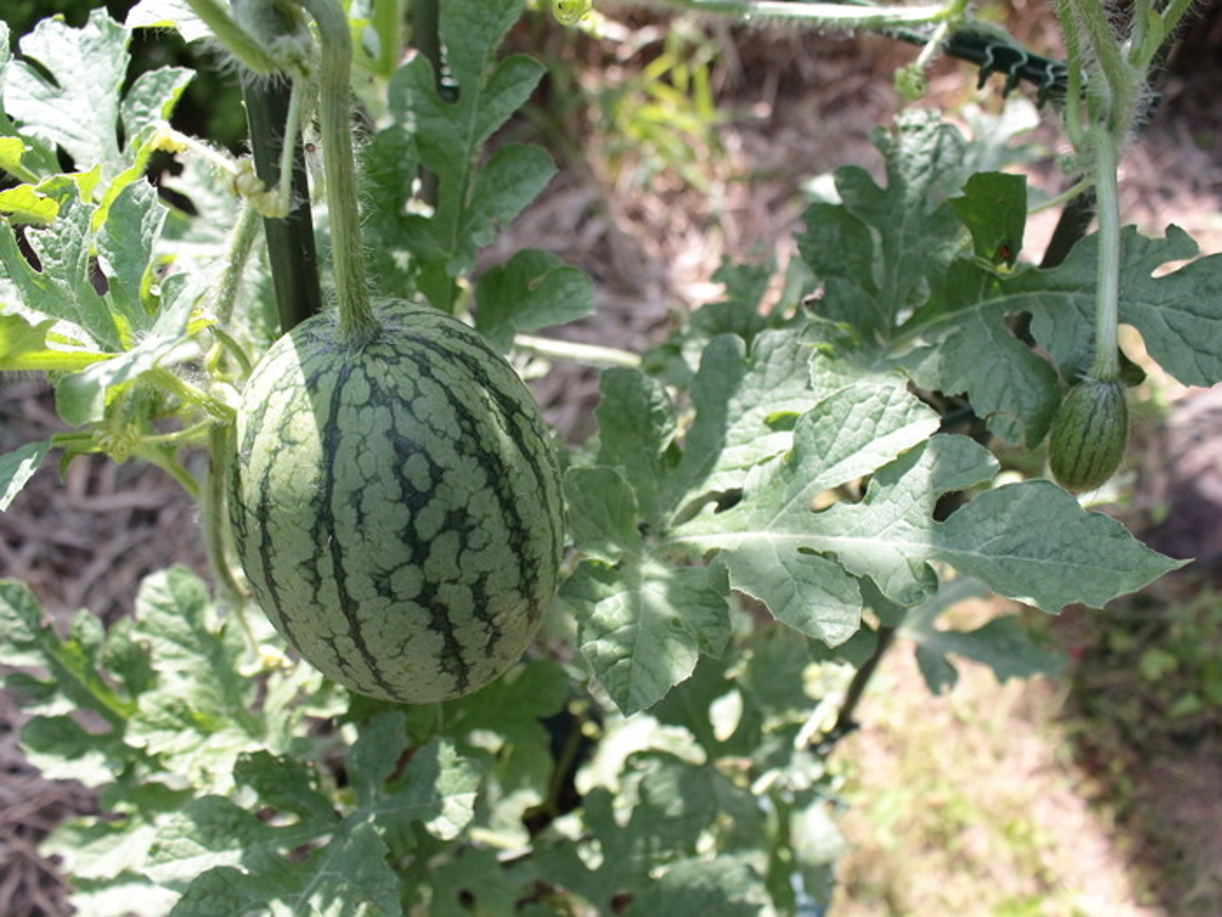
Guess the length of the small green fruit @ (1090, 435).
The estimate for the length of the small green fruit @ (1090, 435) is 4.0 centimeters.

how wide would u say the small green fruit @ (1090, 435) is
The width of the small green fruit @ (1090, 435) is 2.6 centimeters.

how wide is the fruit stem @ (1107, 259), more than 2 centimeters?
No

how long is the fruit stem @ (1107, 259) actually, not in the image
A ruler laid along the fruit stem @ (1107, 259) would read about 9.2 centimeters.

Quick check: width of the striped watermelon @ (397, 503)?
The real width of the striped watermelon @ (397, 503) is roughly 10.5 centimeters.

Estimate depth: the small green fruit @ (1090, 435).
From where the picture was taken, the small green fruit @ (1090, 435) is about 61.4 centimeters away.

